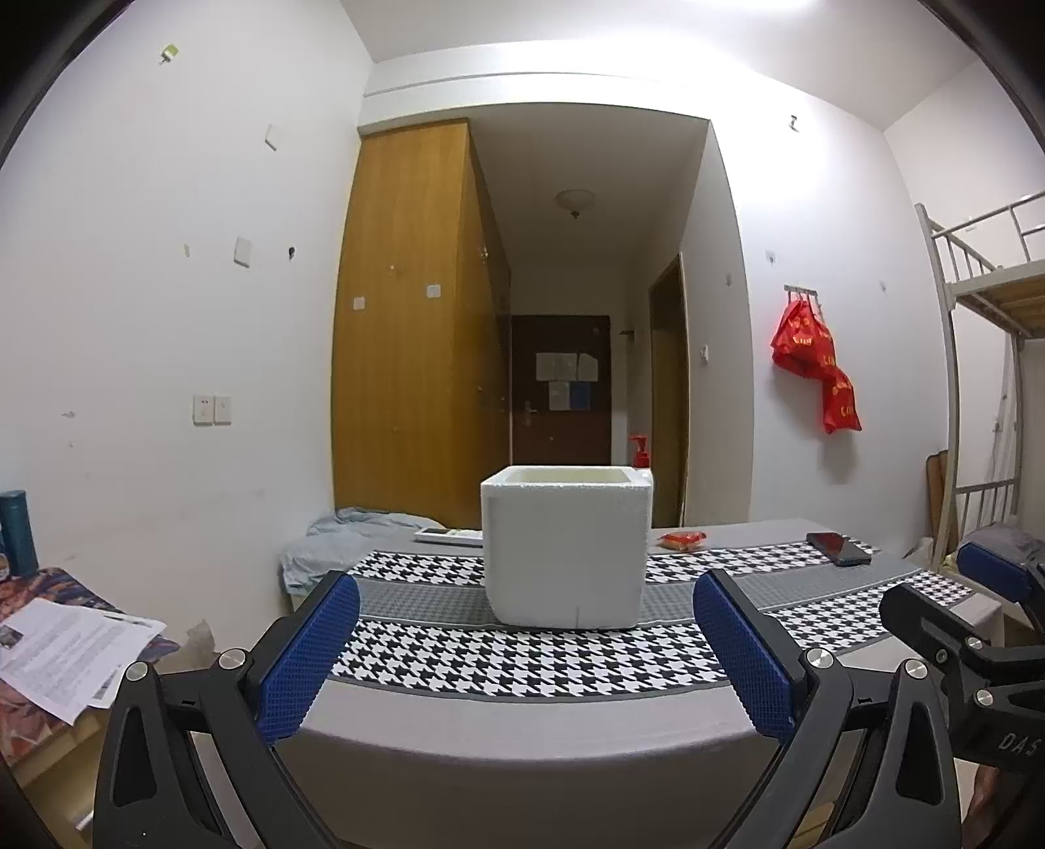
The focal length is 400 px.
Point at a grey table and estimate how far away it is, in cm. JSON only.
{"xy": [522, 718], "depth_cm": 26.6}
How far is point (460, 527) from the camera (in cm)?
182.2
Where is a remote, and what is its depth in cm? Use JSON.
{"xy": [448, 536], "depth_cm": 72.5}
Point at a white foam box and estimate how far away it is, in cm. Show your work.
Position in the image: (566, 545)
Endpoints: (483, 546), (648, 548)
Span in pixels = √((648 - 483)² + (548 - 546)²) = 165 px
Physical span ≈ 17.2 cm
Depth = focal length · physical span / span in pixels = 400 · 17.2 / 165 = 41.7 cm
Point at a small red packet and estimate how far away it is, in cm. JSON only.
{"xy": [681, 538], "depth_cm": 66.0}
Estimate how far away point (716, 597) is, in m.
0.094
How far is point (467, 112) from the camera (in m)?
1.500
